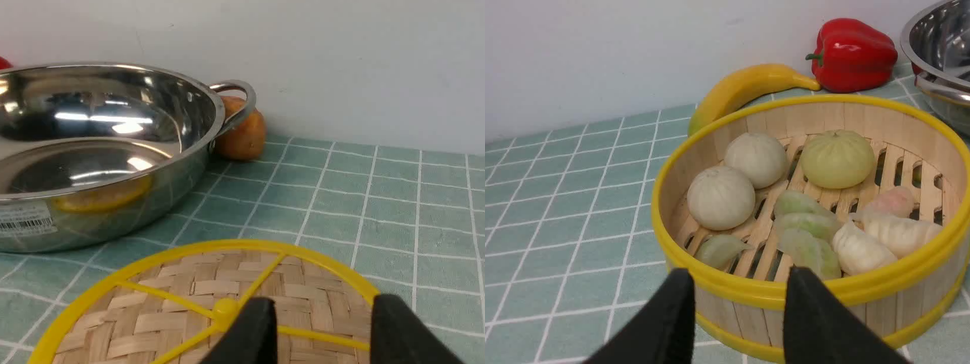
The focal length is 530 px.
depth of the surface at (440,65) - 53cm
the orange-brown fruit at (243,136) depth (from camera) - 54cm
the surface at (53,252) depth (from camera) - 44cm
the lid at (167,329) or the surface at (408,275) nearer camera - the lid at (167,329)
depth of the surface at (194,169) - 45cm
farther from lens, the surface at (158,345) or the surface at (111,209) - the surface at (111,209)
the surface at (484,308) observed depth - 36cm
